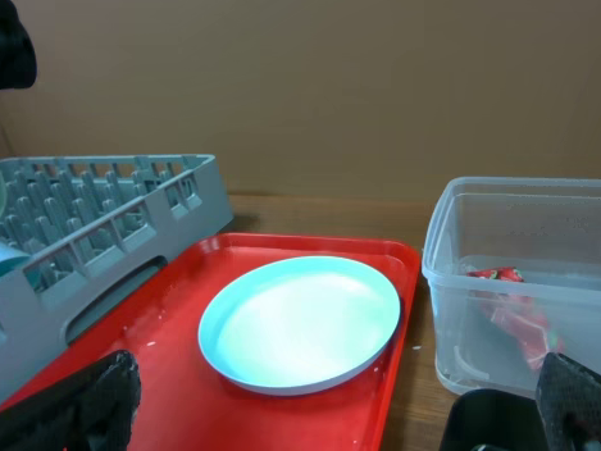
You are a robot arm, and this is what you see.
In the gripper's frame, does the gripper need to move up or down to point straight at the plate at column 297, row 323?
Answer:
down
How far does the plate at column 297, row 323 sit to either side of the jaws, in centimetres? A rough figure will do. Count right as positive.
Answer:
-4
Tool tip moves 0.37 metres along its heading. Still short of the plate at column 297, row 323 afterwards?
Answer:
no
